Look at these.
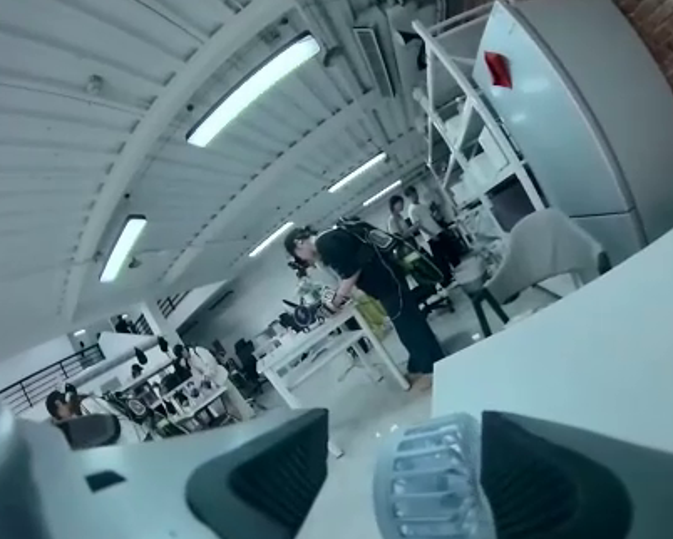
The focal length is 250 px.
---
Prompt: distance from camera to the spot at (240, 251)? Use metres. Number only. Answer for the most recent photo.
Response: 4.92

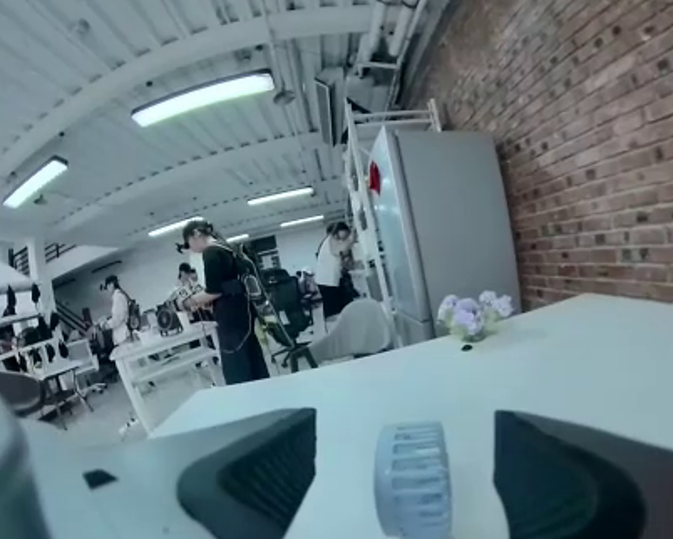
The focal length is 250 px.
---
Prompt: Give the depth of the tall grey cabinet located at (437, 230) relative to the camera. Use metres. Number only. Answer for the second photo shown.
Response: 1.01

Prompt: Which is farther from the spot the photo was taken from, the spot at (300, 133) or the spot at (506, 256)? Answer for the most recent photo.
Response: spot at (300, 133)

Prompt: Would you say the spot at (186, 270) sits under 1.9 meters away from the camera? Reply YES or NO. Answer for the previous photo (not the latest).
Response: NO

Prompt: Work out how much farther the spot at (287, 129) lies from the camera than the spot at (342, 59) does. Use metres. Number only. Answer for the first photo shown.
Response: 0.79

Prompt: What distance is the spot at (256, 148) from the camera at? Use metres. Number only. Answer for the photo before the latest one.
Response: 3.10

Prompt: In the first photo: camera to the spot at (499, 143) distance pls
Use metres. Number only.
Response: 1.05

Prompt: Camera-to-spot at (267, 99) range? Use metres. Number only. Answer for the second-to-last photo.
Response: 2.41

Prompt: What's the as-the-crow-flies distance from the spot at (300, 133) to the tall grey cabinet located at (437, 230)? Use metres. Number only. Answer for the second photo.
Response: 3.14

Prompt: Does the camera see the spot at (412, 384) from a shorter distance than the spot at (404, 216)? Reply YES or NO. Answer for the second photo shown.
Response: YES

